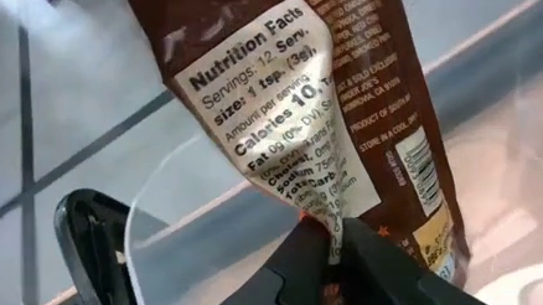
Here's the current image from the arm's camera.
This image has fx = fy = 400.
Does the camera see the brown packet at 305,102 at a greater distance than the spot at 50,25?
A. No B. Yes
Answer: A
What's the camera's distance to the spot at 61,151?
A. 249.9 cm B. 167.9 cm
Answer: B
What depth would a depth sensor at the camera report for the spot at 6,145?
A. 329.0 cm B. 187.2 cm
Answer: B
What is the distance between the camera and the spot at 104,217?
A. 19.2 cm B. 32.7 cm C. 55.9 cm
Answer: A
The spot at 184,78 — depth?
A. 6.7 cm B. 9.6 cm
Answer: B
What's the z-distance of the spot at 293,283 from the camera?
A. 4.1 cm B. 1.5 cm C. 6.7 cm D. 2.5 cm
Answer: C
Camera-to-spot at 65,130 range?
A. 260.1 cm B. 117.3 cm C. 174.7 cm D. 387.3 cm
Answer: C
